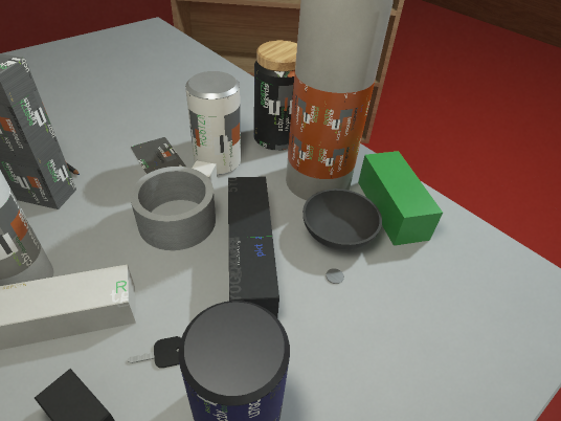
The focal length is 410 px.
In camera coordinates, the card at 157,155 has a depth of 58.6 cm.
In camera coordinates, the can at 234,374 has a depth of 25.5 cm.
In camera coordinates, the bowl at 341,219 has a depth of 50.9 cm.
